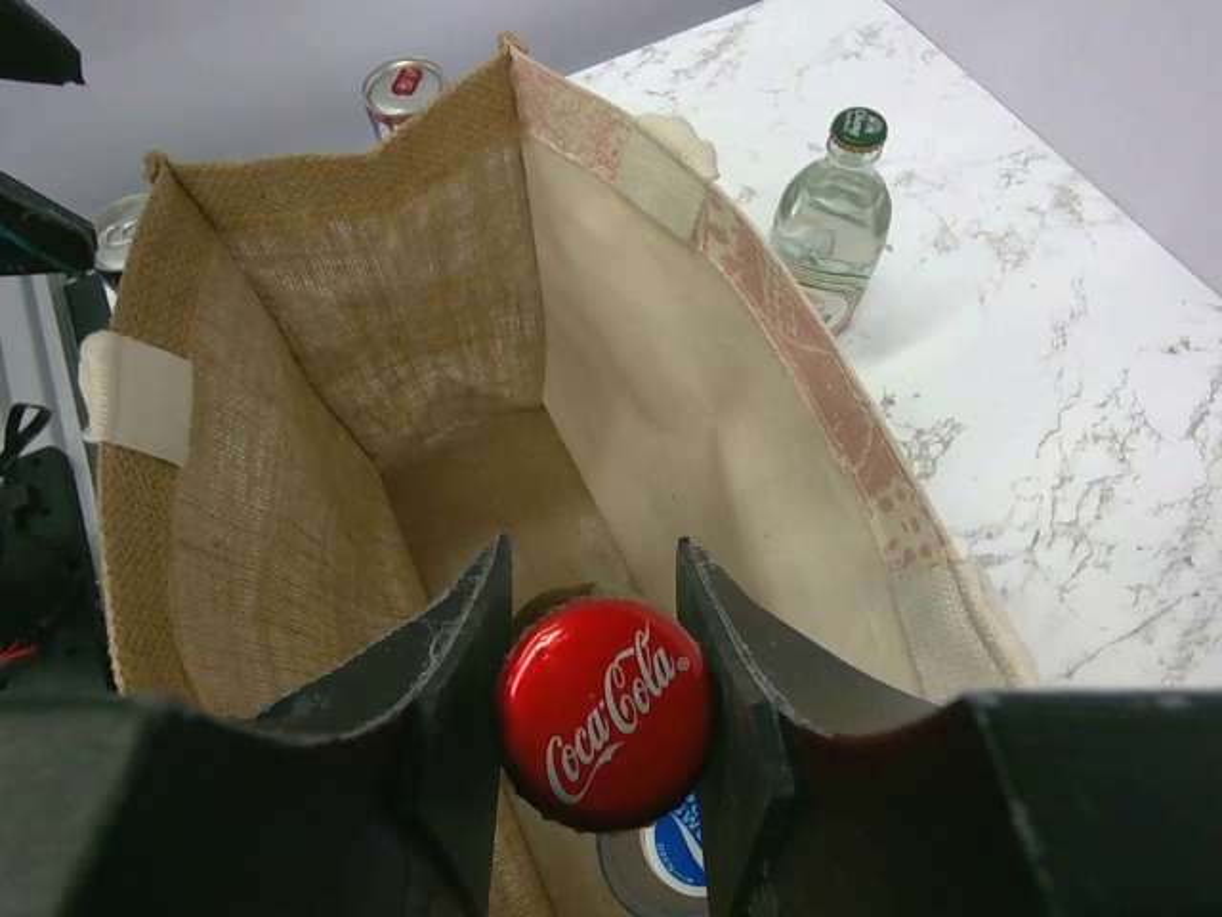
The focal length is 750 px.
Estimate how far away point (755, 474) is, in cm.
29.1
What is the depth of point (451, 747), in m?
0.083
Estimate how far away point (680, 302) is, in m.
0.297
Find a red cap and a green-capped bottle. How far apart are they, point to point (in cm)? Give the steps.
Red cap: pixel (604, 696), depth ≈ 9.4 cm
Green-capped bottle: pixel (833, 211), depth ≈ 40.0 cm
Difference in the image plane ≈ 20.4 cm
Depth difference = 40.0 - 9.4 = 30.6 cm
Distance = √(difference in the image plane² + depth difference²) = √(20.4² + 30.6²) = 36.8 cm
